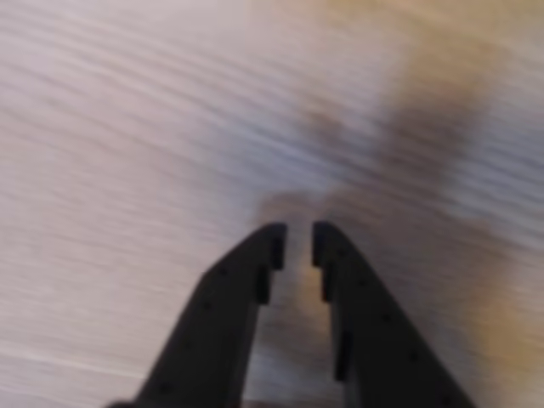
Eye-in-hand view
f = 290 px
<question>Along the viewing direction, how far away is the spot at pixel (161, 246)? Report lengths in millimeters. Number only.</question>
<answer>120</answer>
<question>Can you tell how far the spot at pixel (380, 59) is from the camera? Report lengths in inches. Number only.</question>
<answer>3.9</answer>
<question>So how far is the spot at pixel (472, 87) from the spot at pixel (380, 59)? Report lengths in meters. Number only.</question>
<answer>0.035</answer>
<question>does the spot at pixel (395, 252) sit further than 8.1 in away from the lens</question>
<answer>No.</answer>
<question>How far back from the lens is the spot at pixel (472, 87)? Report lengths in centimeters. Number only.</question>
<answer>10.3</answer>
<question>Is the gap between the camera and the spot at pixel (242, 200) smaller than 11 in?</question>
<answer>Yes.</answer>
